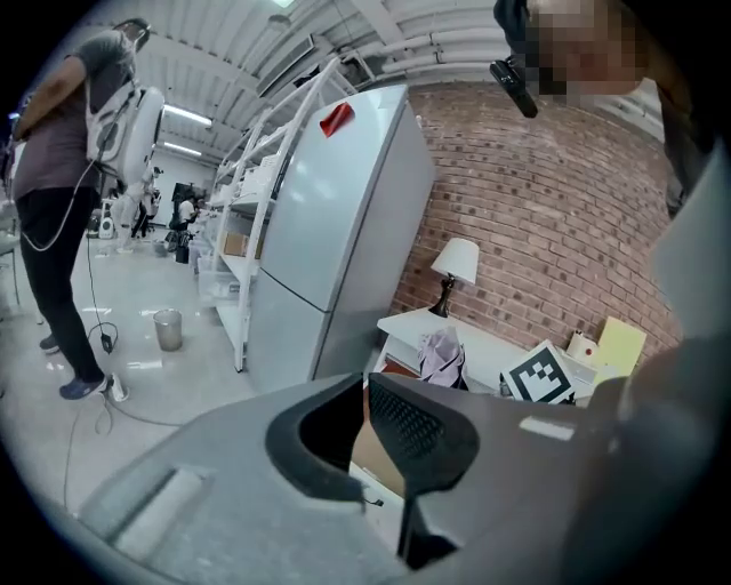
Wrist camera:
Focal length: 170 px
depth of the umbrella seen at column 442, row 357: 229 mm
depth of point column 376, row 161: 430 mm
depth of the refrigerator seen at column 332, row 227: 498 mm
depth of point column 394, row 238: 704 mm
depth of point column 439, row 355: 230 mm
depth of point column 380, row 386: 94 mm
